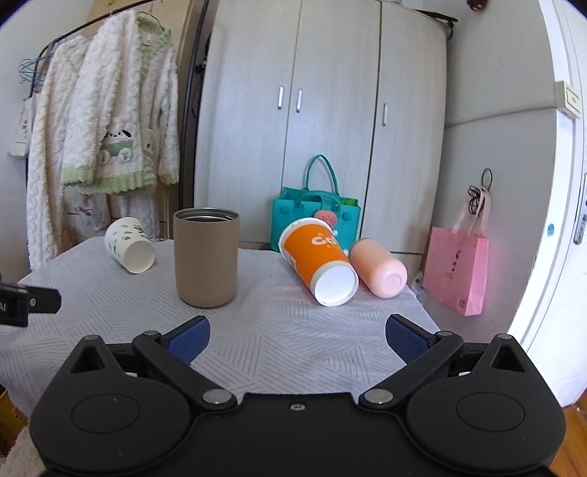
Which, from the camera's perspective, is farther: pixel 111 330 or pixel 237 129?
pixel 237 129

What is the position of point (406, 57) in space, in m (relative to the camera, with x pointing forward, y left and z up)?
(0.888, -0.486, 0.866)

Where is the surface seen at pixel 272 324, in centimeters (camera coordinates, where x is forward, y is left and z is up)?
(28.5, 2.4, -7.3)

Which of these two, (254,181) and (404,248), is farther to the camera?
(404,248)

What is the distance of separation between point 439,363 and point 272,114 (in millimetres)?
1064

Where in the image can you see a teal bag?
(315, 217)

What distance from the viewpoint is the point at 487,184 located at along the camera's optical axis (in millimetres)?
768

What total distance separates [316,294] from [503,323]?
0.694 meters

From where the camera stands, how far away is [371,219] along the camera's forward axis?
1126 millimetres

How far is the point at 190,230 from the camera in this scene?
0.861 ft

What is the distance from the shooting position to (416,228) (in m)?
1.164

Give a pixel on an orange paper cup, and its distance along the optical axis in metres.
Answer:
(318, 257), 0.343 metres

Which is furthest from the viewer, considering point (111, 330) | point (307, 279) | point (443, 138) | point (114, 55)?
point (443, 138)

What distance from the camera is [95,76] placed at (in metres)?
0.476

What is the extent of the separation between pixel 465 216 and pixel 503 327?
42.1 cm

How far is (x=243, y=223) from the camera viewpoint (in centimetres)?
108.0

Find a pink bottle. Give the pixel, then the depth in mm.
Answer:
(378, 272), 357 mm

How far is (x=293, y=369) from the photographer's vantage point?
0.224 m

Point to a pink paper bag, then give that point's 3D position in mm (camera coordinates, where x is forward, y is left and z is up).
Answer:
(457, 271), at (823, -558, -54)

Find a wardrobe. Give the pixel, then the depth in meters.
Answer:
[312,109], 0.956 meters

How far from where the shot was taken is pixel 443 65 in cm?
90.1

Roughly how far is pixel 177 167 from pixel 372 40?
0.971 metres
